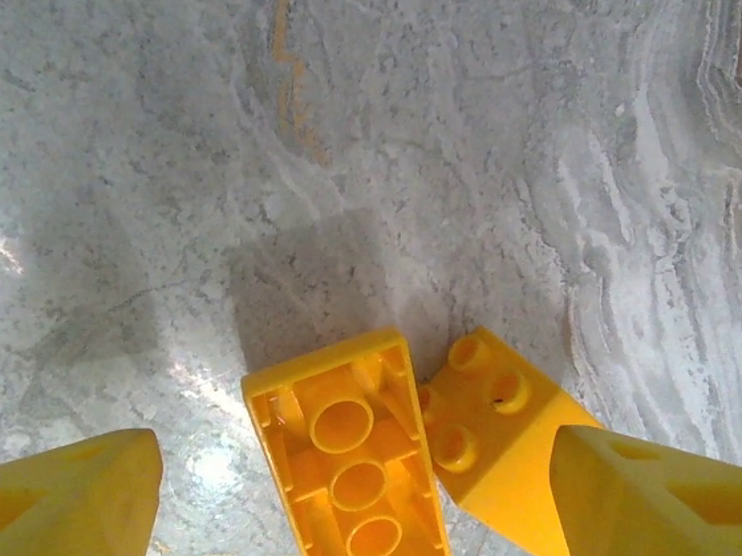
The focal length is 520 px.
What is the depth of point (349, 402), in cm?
10.5
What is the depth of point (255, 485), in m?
0.13
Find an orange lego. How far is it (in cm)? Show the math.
Location: (333, 410)
Edge pixels: (274, 478), (426, 447)
Apparent size = sqrt((426 - 274)^2 + (478 - 447)^2) = 155 px
Actual size ≈ 3.2 cm
Distance from the camera = focal length * actual size / apparent size = 520 * 3.2 / 155 = 10.7 cm
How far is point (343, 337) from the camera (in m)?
0.12
